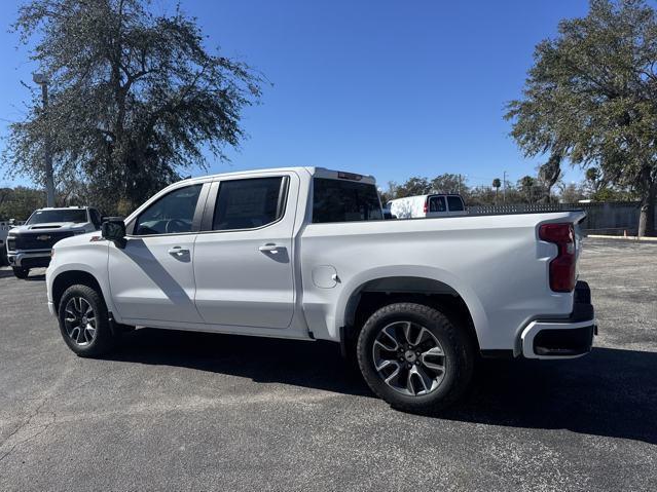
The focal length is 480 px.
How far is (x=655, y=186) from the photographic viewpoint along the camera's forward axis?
22940 mm

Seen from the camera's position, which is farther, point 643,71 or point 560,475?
point 643,71

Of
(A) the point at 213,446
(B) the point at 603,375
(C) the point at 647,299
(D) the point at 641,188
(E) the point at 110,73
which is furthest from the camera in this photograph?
(D) the point at 641,188

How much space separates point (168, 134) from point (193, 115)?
1.38 m

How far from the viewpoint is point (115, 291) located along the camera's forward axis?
5.12m

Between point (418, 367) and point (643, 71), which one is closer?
point (418, 367)

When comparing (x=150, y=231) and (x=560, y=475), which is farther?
(x=150, y=231)

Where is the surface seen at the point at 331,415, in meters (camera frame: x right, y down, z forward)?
(0.02, 1.33, 3.80)

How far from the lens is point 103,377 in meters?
4.83

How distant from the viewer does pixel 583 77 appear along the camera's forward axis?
21.3 m

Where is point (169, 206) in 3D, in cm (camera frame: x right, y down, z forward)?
(-163, -40, 494)

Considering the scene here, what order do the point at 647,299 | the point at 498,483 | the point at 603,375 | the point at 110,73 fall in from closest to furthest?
the point at 498,483 → the point at 603,375 → the point at 647,299 → the point at 110,73

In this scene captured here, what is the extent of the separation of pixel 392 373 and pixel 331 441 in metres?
0.73

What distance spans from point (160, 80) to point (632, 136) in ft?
62.2

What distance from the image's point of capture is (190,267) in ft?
15.1

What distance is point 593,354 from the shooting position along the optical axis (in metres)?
5.05

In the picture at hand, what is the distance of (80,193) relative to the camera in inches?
810

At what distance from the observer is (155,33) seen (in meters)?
18.7

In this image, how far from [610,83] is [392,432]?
22.4m

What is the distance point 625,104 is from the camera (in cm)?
1923

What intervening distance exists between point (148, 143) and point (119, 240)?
1636 centimetres

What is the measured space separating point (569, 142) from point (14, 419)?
2247cm

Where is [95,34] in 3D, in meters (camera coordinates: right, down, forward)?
(-8.59, -7.80, 17.77)
